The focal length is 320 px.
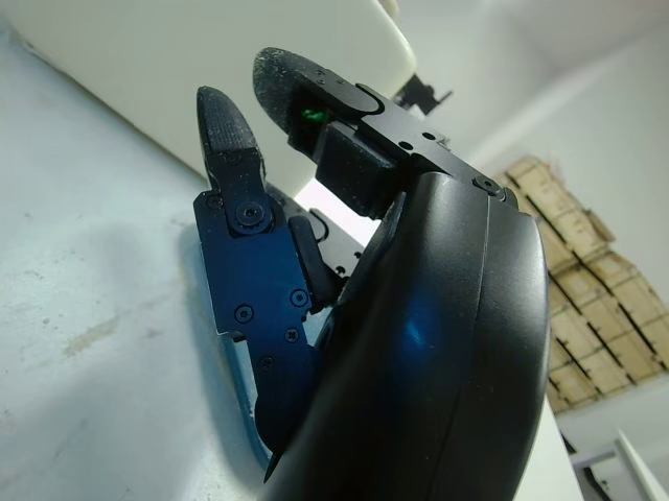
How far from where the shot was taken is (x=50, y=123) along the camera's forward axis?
189mm

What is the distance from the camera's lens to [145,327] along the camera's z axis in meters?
0.156

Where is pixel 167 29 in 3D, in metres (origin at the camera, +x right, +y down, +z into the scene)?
(-0.100, -0.137, 0.197)

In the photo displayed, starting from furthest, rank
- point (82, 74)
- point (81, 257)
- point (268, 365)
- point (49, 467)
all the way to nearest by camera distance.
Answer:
1. point (82, 74)
2. point (81, 257)
3. point (49, 467)
4. point (268, 365)

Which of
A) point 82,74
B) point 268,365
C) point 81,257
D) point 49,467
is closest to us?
point 268,365

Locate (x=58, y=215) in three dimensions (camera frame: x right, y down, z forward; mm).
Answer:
(-136, -16, 159)

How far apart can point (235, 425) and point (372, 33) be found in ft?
0.772

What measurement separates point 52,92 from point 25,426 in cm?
20.7

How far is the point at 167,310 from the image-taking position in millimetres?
169

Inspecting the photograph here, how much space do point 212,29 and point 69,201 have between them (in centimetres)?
13.4

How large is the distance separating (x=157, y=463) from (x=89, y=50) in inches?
9.71

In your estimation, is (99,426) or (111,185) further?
(111,185)

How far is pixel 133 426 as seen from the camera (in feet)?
0.420

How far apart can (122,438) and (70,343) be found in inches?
1.75

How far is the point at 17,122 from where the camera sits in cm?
17.3

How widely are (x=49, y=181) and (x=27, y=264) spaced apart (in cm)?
5.5

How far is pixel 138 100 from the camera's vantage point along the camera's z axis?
222 millimetres

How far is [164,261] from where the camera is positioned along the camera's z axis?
0.611 ft

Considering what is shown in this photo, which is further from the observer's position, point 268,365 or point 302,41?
point 302,41

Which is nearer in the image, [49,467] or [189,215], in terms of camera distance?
[49,467]

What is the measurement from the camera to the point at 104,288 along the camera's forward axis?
0.501 ft

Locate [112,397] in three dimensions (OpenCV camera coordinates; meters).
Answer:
(-0.088, 0.062, 0.129)

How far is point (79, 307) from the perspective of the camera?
0.141 metres
